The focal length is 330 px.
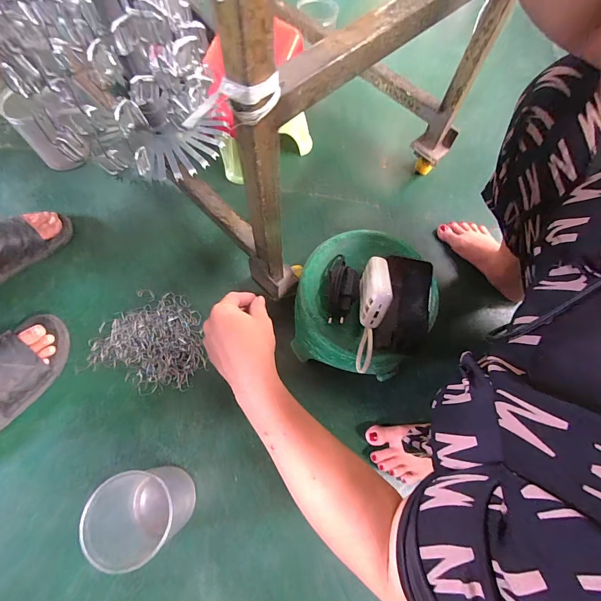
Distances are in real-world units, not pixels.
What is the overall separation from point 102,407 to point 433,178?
2.837 ft

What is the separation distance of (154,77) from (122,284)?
16.56 inches

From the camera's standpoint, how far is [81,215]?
71.6 centimetres

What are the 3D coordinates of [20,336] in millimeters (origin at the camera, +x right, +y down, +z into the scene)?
(-490, 64, 575)

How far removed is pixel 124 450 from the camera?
21.26 inches

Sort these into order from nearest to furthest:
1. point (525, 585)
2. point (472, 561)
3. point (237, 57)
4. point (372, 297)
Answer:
point (525, 585) < point (472, 561) < point (237, 57) < point (372, 297)

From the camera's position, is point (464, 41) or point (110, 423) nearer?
point (110, 423)

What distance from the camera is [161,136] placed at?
49.8 centimetres

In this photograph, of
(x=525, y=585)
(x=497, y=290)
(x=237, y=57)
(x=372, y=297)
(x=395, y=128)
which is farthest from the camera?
(x=395, y=128)

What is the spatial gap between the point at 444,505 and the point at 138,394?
20.84 inches

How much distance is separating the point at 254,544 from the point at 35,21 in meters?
0.669

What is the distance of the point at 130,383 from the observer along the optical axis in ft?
1.895

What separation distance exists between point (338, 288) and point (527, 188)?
0.274 metres

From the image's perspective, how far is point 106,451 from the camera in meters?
0.542

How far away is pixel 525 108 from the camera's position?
1.289ft

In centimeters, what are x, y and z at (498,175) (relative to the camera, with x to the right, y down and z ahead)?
(28.2, -17.8, 46.2)

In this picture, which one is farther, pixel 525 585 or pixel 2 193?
pixel 2 193

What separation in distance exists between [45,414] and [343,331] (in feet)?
1.743

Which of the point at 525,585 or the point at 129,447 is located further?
the point at 129,447

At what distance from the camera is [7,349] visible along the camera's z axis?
540 millimetres

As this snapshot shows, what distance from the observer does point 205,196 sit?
544mm

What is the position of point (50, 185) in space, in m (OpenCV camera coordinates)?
(-0.560, -0.259, 0.742)

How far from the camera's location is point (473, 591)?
0.562ft
